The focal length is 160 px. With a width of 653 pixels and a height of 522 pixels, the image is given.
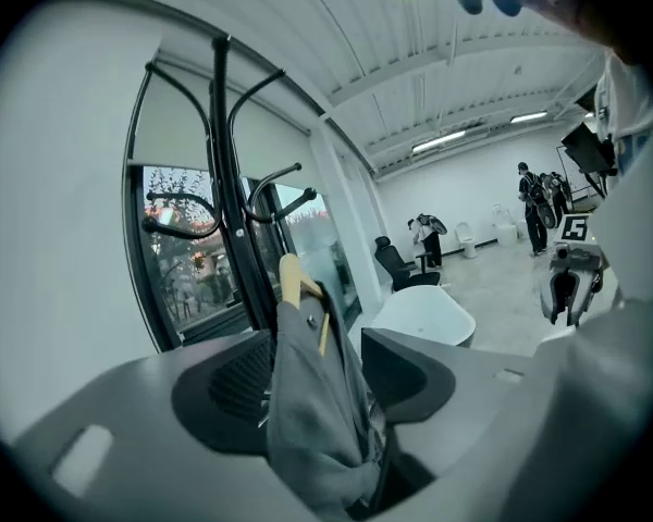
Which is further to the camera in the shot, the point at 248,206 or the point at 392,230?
the point at 392,230

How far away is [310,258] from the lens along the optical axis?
1.328 meters

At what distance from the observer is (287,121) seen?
4.089 ft

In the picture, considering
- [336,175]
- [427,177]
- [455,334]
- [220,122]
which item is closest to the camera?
[220,122]

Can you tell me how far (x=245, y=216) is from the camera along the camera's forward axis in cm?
21.8

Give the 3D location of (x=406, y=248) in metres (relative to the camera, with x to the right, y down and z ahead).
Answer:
(2.076, -0.309, 4.024)

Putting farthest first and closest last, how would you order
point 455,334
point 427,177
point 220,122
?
point 427,177, point 455,334, point 220,122

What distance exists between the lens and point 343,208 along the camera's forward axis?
160.0 cm

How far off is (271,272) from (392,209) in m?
3.920

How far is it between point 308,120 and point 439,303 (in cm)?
227.1

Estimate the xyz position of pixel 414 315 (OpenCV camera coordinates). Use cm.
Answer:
(89.1, 56.6, 153.6)

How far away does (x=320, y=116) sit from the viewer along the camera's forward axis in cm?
146.3

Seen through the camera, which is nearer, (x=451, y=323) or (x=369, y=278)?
(x=451, y=323)

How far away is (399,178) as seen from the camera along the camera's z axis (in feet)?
12.250

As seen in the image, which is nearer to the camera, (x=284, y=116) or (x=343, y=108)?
(x=284, y=116)

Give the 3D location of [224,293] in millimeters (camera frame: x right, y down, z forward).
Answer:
(-462, 152, 668)

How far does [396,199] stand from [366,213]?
80.14 inches

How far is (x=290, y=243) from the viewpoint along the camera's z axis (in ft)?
3.263

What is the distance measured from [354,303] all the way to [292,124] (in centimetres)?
206.1

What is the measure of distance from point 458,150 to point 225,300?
511.3cm

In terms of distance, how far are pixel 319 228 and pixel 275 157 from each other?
2.418 feet

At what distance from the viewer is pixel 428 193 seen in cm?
355.2

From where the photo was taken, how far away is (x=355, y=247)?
164.6 centimetres
